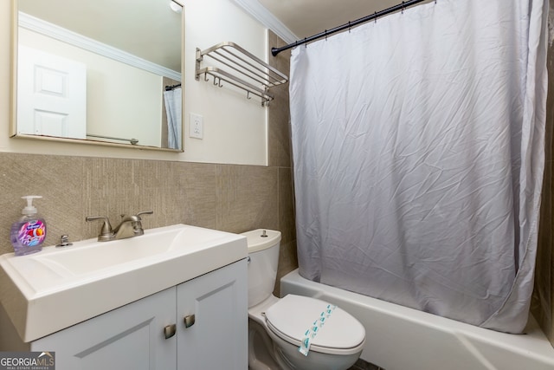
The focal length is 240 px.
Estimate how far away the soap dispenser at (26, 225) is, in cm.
67.6
